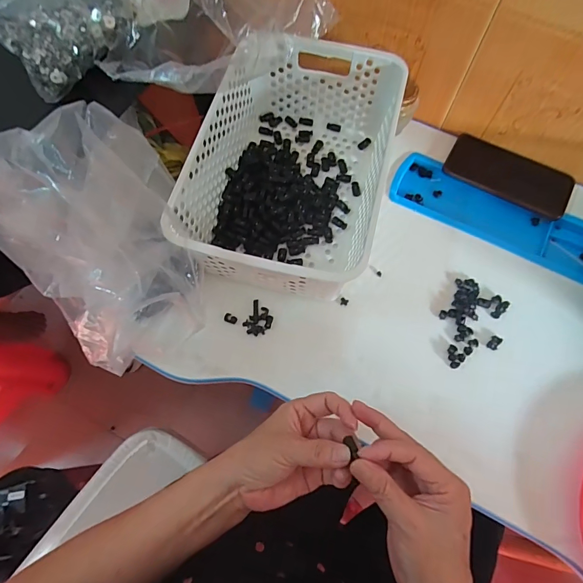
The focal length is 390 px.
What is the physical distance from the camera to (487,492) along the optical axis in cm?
39.9

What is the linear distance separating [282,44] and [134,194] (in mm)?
289

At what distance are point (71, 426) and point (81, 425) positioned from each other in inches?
1.05

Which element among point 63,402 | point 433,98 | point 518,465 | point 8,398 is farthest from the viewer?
point 63,402

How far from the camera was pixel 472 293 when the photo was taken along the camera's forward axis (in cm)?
47.5

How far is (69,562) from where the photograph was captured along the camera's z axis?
297 millimetres

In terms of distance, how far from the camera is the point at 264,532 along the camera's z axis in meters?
0.41

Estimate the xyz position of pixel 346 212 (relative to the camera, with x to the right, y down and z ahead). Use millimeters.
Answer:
(73, -105, 519)

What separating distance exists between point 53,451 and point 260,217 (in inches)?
38.41

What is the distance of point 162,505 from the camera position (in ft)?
1.07

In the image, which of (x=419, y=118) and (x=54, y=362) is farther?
(x=54, y=362)

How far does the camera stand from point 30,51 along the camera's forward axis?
1.453 ft

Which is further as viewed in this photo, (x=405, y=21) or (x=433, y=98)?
(x=433, y=98)

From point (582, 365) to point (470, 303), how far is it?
13.8cm

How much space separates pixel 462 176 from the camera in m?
0.56

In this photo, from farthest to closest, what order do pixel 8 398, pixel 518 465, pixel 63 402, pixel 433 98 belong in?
pixel 63 402 → pixel 8 398 → pixel 433 98 → pixel 518 465

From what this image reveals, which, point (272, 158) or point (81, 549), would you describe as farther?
point (272, 158)

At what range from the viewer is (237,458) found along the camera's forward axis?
0.33m

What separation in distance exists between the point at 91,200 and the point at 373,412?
12.08 inches

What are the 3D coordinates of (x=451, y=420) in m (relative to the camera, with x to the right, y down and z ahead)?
(0.176, 0.142, 0.428)

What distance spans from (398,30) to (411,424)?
1.598 feet

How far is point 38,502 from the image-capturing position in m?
0.65

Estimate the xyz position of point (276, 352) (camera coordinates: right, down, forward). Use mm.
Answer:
(-17, 72, 457)
